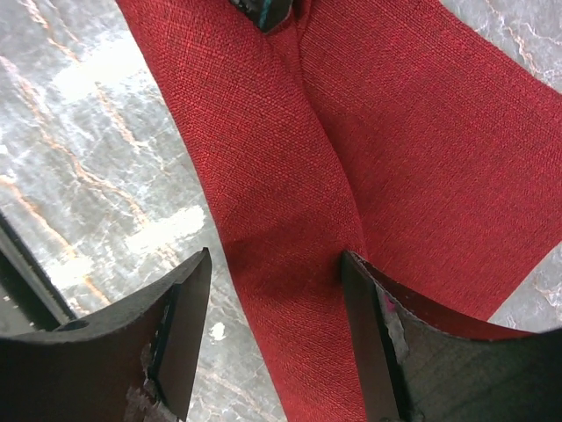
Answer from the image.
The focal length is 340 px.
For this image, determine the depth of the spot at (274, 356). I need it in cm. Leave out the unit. 15.8
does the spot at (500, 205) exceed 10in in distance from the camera No
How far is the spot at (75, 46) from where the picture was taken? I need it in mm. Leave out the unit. 140
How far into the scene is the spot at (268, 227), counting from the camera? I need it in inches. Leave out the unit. 5.6
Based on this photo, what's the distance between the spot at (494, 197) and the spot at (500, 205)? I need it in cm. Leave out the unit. 0.5
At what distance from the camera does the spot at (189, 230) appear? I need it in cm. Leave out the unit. 16.8
